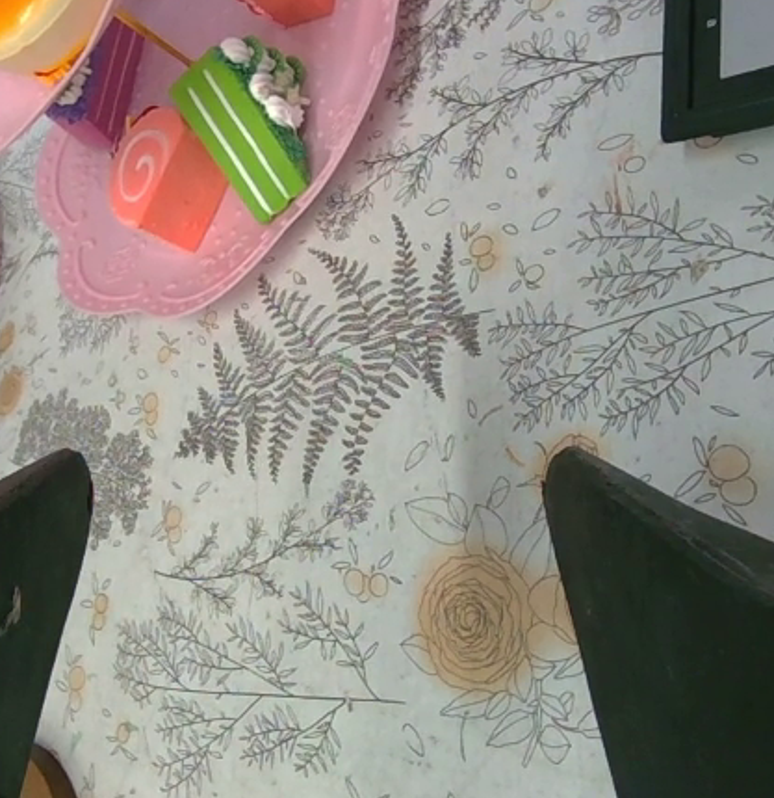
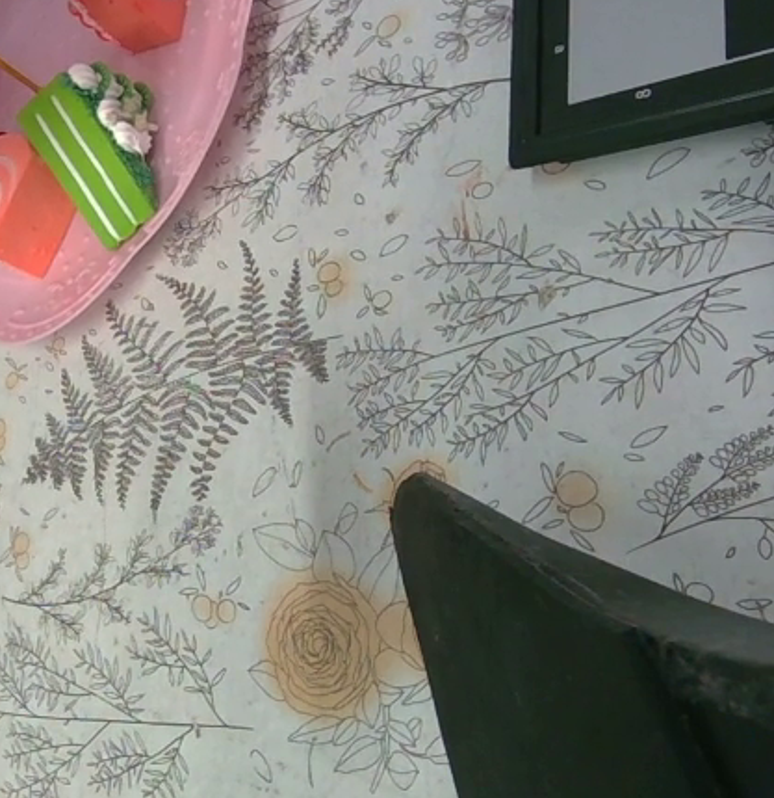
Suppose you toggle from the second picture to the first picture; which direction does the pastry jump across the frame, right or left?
Right.

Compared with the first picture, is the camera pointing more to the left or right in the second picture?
Right.

